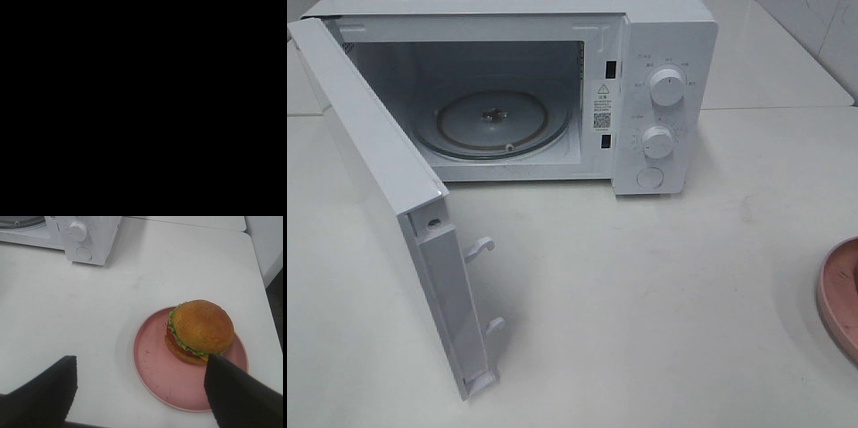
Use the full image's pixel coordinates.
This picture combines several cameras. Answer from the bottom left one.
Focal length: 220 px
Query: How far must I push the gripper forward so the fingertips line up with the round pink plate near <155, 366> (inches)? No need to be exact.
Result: 10in
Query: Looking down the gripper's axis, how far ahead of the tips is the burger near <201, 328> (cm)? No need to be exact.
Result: 22cm
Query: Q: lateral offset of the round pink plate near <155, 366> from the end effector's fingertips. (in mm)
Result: 30mm right
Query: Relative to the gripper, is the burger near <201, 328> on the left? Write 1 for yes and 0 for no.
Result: 0
